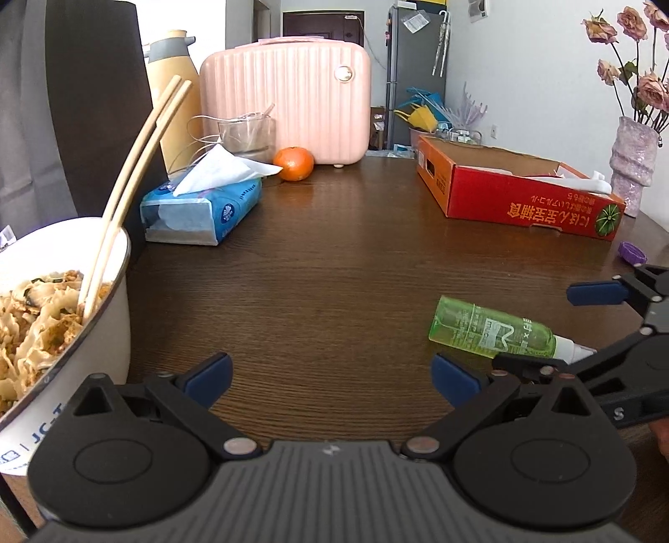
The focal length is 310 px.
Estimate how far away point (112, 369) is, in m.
0.124
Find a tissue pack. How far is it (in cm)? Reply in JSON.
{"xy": [203, 217], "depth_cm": 29.0}
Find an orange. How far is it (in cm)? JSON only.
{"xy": [296, 161], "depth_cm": 45.8}
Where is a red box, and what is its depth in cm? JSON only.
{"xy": [475, 195], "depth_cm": 35.2}
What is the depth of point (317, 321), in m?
0.224
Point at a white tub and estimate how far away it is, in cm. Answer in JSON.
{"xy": [112, 353], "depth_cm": 12.3}
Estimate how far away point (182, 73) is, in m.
0.445
